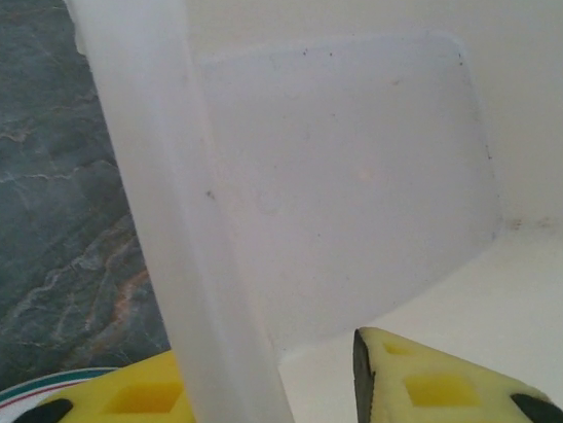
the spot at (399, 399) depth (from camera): 62 millimeters.
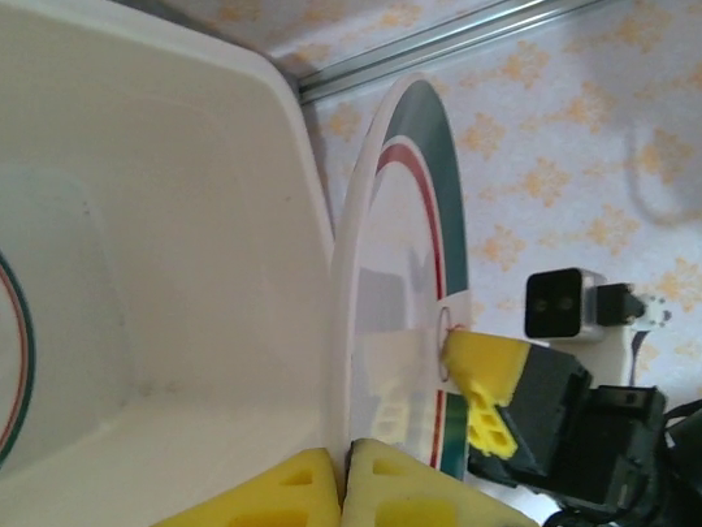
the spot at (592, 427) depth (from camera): 243 millimeters.
